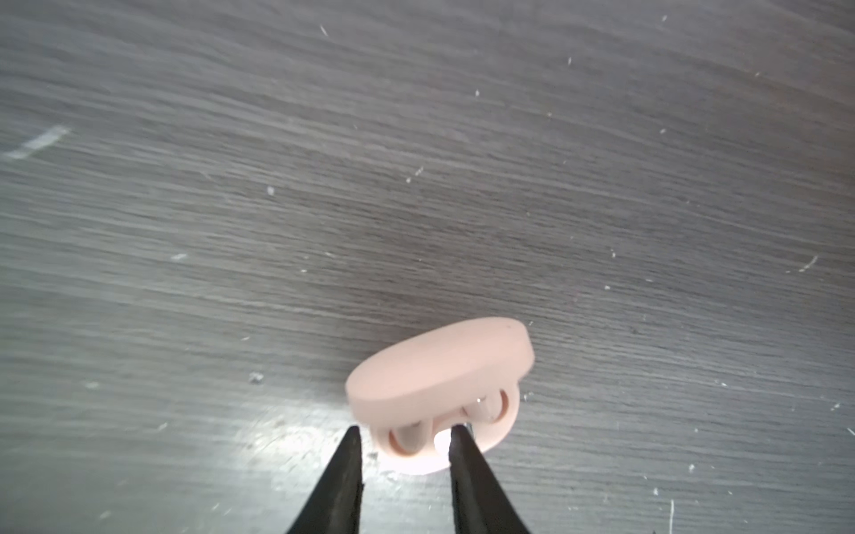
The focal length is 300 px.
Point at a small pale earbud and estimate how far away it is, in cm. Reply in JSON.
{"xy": [485, 410], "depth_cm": 11.4}
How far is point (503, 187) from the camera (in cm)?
13.1
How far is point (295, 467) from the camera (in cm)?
12.6
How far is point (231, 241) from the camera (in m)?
0.12
